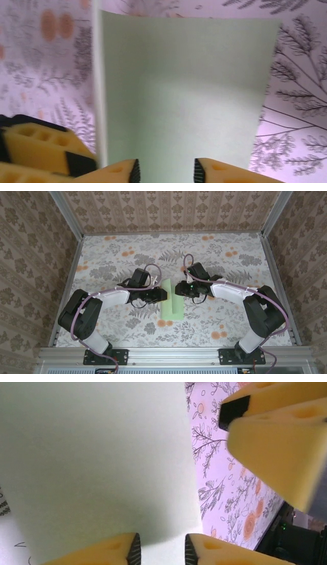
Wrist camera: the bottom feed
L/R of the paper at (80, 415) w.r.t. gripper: left
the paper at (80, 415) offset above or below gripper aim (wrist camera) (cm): up 4.4
